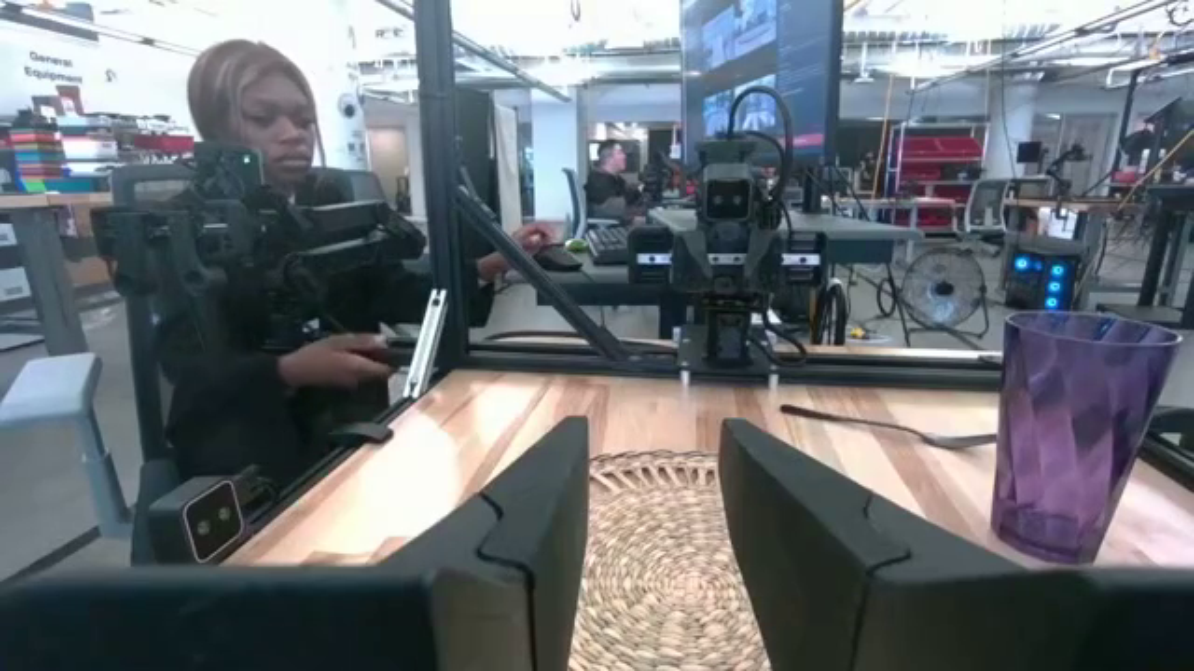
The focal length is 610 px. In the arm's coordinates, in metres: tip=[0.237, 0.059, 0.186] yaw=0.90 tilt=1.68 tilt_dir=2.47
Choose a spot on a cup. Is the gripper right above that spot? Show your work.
Cup: at (1088, 362)
Where the gripper would land: below the image
Gap right in the image ~ 0.280 m
Gap up in the image ~ 0.240 m
Image right, in the arm's axes = (cos(yaw), sin(yaw)) = (cos(0.90), sin(0.90)) = (0.622, 0.783)
Image up, in the arm's axes = (-sin(yaw), cos(yaw)) = (-0.783, 0.622)
Move = gap right * image right + gap up * image up = 0.280 * (0.622, 0.783) + 0.240 * (-0.783, 0.622) = (-0.014, 0.369) m
Goal = tip + move = (0.237, 0.059) + (-0.014, 0.369) = (0.223, 0.428) m
Distance to move = sqrt((-0.014)**2 + 0.369**2) = 0.369 m
Lined up (within 0.02 m)? 0.369 >= 0.02, so no
